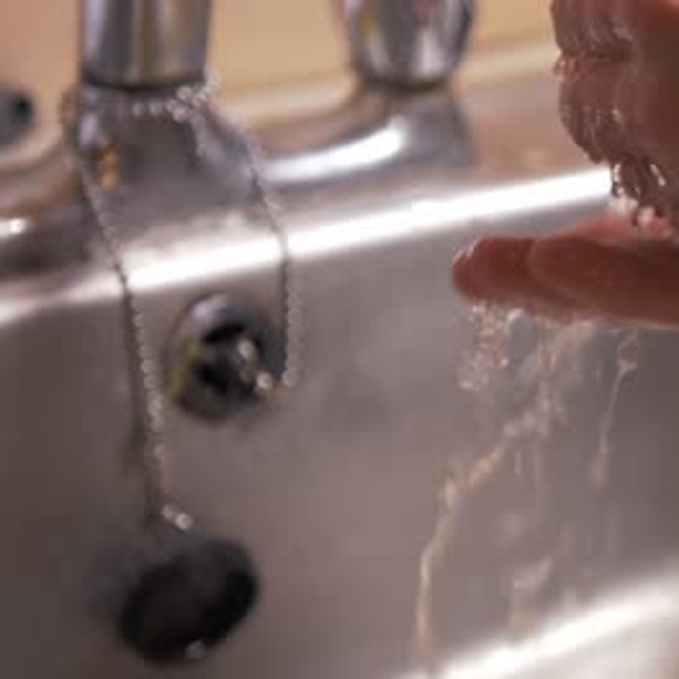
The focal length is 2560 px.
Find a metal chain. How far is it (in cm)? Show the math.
Pixel: (137, 309)
Edges: (173, 93), (183, 525)
Apparent span = sqrt((183 - 173)^2 + (525 - 93)^2) = 432 px
Actual span: about 13.0 cm
Distance = focal length * actual span / apparent span = 2560 * 13.0 / 432 = 77.0 cm
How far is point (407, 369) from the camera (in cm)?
82.4
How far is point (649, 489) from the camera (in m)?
0.901
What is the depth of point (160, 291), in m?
0.761
